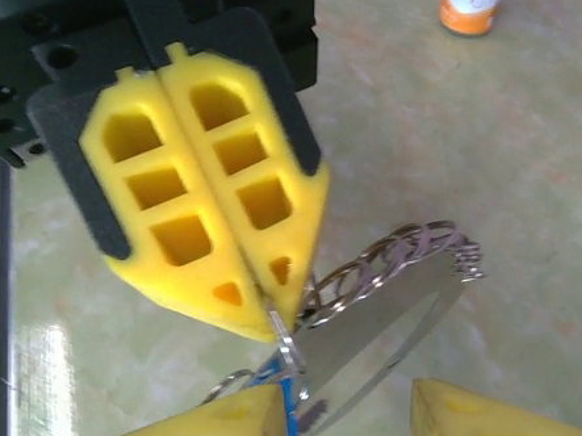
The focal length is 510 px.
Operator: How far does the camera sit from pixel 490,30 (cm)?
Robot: The depth is 46.0 cm.
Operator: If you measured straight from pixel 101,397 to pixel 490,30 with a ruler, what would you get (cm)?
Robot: The distance is about 43.3 cm.
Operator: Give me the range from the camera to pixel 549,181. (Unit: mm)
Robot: Roughly 367 mm.
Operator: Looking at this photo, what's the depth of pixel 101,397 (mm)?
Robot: 286 mm from the camera.
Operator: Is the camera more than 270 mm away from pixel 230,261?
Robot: nope
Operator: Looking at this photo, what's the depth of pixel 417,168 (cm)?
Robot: It's about 37.2 cm away.
